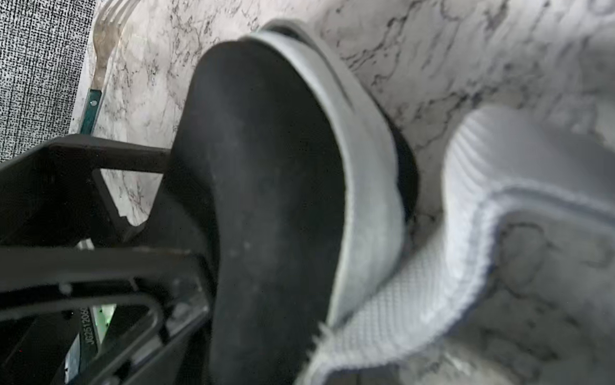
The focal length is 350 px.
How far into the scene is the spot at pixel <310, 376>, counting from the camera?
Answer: 7.1 centimeters
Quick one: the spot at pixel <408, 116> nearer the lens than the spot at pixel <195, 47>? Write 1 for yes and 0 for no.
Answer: 1
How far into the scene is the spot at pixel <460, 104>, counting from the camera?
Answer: 9.5 centimeters
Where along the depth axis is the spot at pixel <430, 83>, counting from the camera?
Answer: 10.1 centimeters
